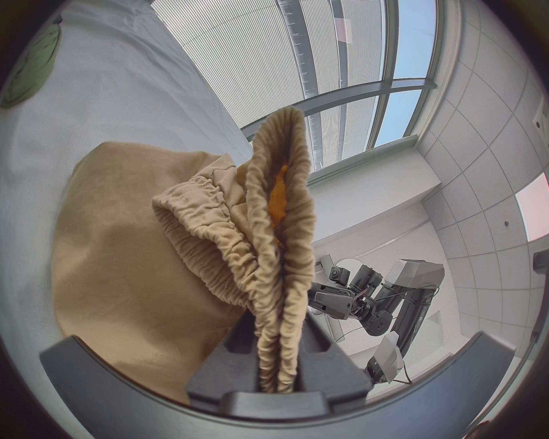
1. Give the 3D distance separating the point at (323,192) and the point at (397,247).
Around 177.3 cm.
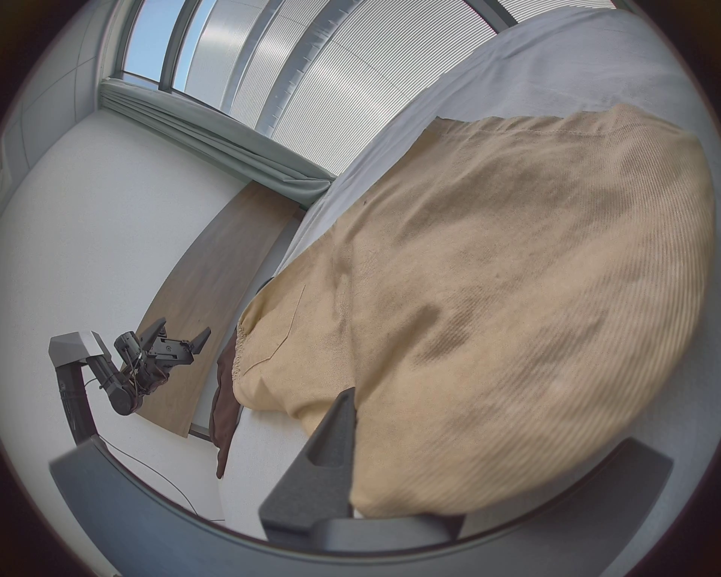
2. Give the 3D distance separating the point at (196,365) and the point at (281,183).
Around 110.2 cm.
